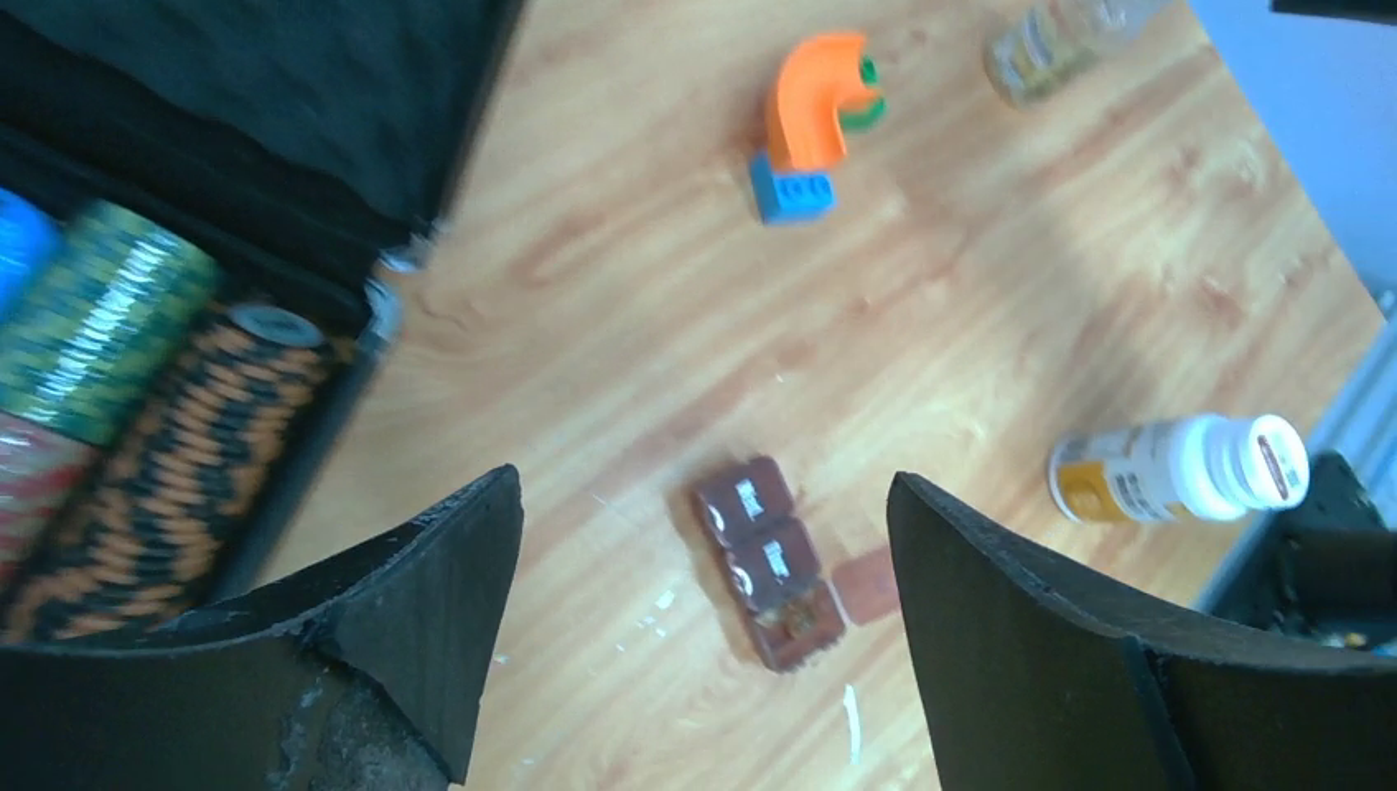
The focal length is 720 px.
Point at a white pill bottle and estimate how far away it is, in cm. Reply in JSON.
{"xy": [1214, 468], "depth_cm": 31.2}
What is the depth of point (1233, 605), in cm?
42.2
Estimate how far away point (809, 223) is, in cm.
36.7
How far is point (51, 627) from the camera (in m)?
0.198
